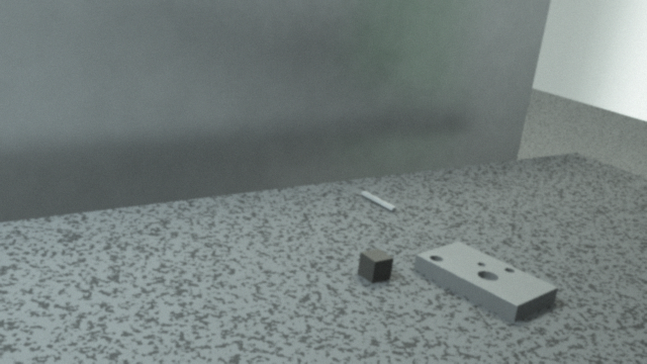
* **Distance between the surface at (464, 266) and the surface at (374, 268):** 112 mm
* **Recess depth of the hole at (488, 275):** 8 mm
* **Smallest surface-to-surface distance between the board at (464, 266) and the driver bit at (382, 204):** 144 mm
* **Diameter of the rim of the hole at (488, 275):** 24 mm
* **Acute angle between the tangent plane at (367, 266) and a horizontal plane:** 90 degrees
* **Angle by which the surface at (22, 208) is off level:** 90 degrees
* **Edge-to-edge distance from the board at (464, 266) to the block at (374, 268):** 46 mm
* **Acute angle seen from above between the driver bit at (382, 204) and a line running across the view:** 53 degrees
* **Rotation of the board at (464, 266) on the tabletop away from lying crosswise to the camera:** 48 degrees
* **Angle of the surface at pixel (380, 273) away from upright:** 0 degrees
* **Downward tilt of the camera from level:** 19 degrees
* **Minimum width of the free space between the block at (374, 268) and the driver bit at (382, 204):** 197 mm
